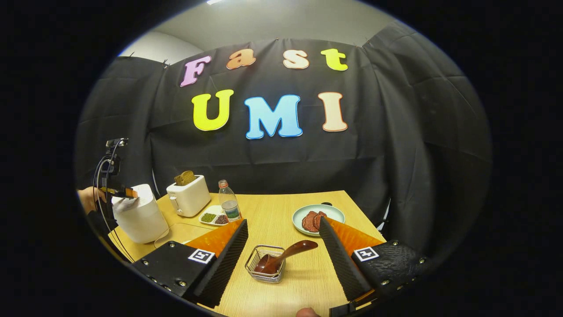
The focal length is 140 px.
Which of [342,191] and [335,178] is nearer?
[342,191]

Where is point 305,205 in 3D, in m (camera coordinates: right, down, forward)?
(0.103, 0.219, 0.589)

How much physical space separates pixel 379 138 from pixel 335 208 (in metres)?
0.562

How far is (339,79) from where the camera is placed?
2.348 feet

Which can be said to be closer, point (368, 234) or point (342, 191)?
point (368, 234)

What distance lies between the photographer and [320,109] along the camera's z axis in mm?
755

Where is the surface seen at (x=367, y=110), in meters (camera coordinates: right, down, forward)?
(0.527, -0.356, 0.701)

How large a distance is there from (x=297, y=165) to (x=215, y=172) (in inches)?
20.51

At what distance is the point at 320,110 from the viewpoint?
75.5cm

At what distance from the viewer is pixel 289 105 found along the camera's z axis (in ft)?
2.497

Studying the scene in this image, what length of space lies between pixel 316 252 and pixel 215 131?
2.852ft

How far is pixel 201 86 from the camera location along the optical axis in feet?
2.449

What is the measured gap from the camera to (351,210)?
491mm

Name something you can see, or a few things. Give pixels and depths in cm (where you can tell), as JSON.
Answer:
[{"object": "chopstick holder", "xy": [265, 266]}, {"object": "counter", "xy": [281, 206], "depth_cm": 59.8}, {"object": "wooden spoon", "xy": [301, 246], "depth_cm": 17.3}]

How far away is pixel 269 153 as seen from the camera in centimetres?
80.4

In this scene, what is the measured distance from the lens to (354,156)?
774mm

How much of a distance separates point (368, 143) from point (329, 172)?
1.028 feet
